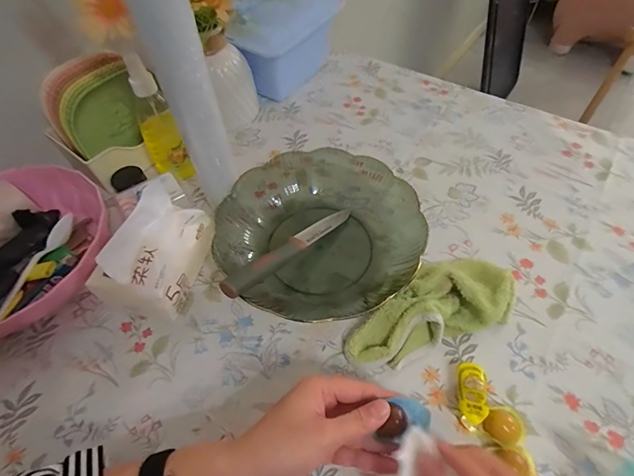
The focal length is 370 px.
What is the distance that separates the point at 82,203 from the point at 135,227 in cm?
20.7

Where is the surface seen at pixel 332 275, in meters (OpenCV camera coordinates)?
(0.019, 0.045, 0.450)

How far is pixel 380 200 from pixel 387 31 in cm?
147.0

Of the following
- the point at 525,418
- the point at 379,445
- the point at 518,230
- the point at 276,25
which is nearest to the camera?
the point at 379,445

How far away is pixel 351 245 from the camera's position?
0.476 m

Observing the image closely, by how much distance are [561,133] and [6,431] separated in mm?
804

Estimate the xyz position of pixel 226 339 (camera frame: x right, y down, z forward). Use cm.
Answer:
(-10.0, 11.2, 40.6)

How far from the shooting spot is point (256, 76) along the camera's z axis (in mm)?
612

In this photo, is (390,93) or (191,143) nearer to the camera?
(191,143)

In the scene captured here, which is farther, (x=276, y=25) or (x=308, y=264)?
(x=276, y=25)

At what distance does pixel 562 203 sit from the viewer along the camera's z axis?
50.0cm

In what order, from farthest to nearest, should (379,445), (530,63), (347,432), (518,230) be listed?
(530,63) > (518,230) > (379,445) > (347,432)

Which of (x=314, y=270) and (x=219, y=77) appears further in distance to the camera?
(x=219, y=77)

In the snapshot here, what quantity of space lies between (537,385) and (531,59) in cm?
247.9

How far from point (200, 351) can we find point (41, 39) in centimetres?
43.3

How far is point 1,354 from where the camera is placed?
0.407 m

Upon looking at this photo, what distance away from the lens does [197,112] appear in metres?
0.394

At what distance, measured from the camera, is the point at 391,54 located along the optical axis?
1755 mm

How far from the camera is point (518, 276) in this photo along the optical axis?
1.437 feet

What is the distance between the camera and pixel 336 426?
0.915 feet

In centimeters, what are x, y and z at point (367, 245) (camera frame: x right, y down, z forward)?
(6.4, 1.0, 47.2)

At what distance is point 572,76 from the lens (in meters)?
2.129

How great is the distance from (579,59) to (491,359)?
2.389m
